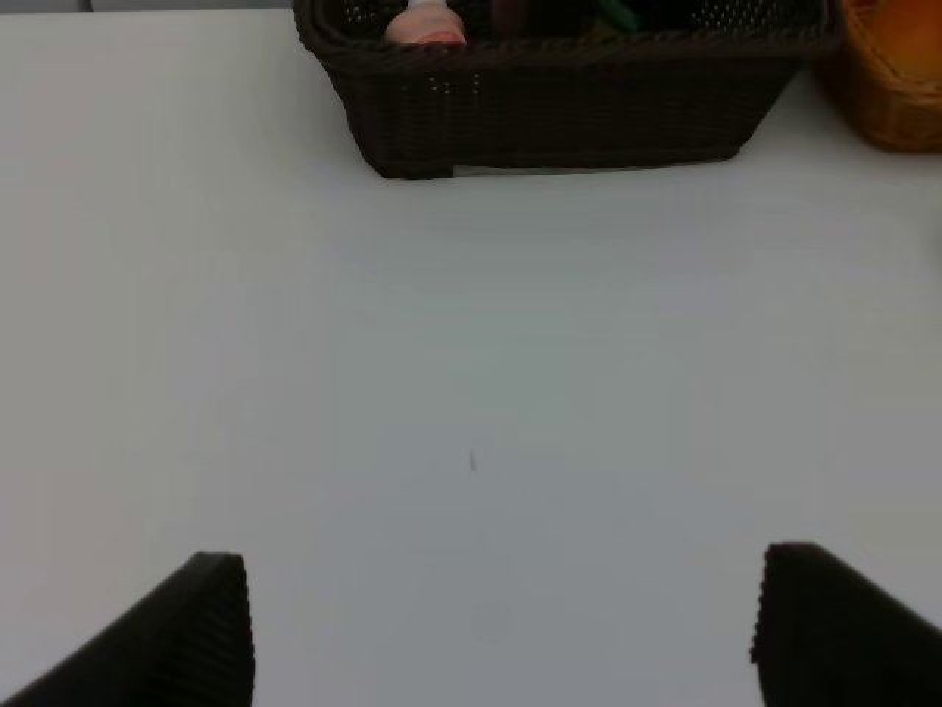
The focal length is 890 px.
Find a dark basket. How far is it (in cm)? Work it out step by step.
Pixel: (545, 109)
Endpoints: (334, 89), (783, 89)
Size in the image = 783 - 334 = 449 px
Actual size ≈ 25.5 cm
Depth = focal length * actual size / size in the image = 890 * 25.5 / 449 = 50.5 cm
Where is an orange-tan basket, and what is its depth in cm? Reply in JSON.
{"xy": [892, 74], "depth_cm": 55.4}
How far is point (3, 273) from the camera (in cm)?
49.4
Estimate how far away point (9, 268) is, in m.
0.496
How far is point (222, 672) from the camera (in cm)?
11.1
